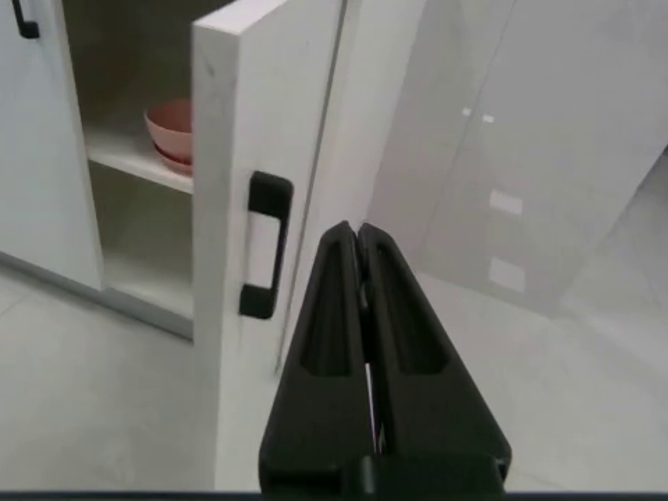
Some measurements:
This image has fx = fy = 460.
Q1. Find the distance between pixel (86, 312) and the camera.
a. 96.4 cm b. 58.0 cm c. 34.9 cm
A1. a. 96.4 cm

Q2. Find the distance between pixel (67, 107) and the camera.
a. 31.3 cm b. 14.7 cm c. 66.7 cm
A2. c. 66.7 cm

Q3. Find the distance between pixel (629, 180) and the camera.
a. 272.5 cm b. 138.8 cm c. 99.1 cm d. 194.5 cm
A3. c. 99.1 cm

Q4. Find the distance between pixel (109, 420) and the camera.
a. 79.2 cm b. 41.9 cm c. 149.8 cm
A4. a. 79.2 cm

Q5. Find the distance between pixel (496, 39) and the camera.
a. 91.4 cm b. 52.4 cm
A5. a. 91.4 cm

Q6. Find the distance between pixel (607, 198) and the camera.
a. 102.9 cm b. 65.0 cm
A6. a. 102.9 cm

